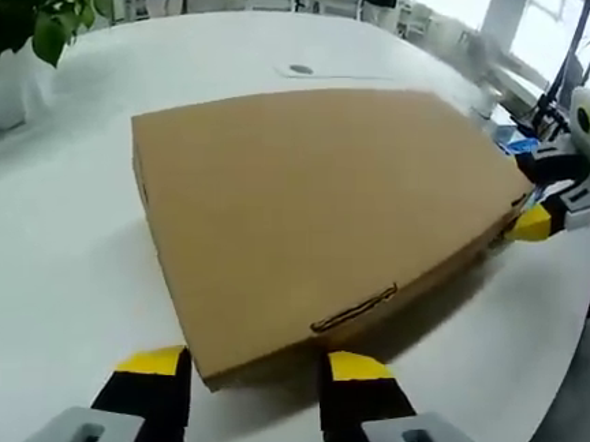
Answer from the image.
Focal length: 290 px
Which of the closed brown cardboard shoe box at pixel (327, 205) and the spot at pixel (357, 315) is at the greater distance from the camera?
1) the closed brown cardboard shoe box at pixel (327, 205)
2) the spot at pixel (357, 315)
Answer:
1
Which of the spot at pixel (96, 29) and the spot at pixel (88, 389) is at the greater distance from the camera?
1) the spot at pixel (88, 389)
2) the spot at pixel (96, 29)
Answer:
2
Which of the spot at pixel (272, 87) and the spot at pixel (428, 266) is at the greater distance from the camera?
1) the spot at pixel (428, 266)
2) the spot at pixel (272, 87)
Answer:
2
Give me the depth of the spot at pixel (186, 228).
1) 11 cm
2) 18 cm
Answer:
1
